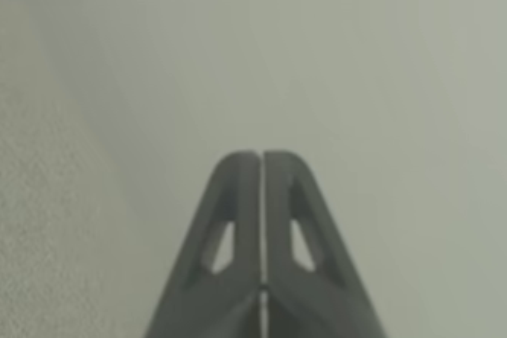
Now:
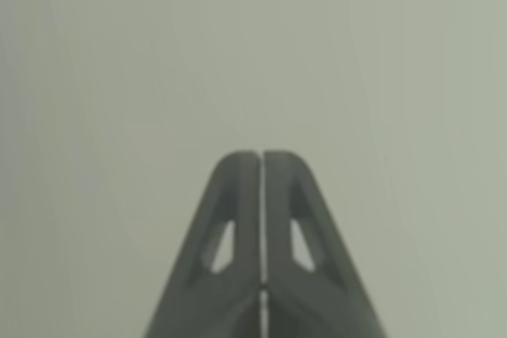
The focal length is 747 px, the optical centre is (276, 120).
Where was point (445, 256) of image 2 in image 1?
out of view
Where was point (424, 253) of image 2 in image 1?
out of view
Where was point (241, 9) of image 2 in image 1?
[354, 17]
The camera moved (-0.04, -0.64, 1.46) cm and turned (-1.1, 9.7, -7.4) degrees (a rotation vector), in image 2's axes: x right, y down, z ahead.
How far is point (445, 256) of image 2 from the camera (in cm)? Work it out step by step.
Match in image 1: out of view, so can't triangulate
Depth ~ 94.4 cm
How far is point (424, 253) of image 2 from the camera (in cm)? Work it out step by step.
Match in image 1: out of view, so can't triangulate
Depth ~ 93.8 cm
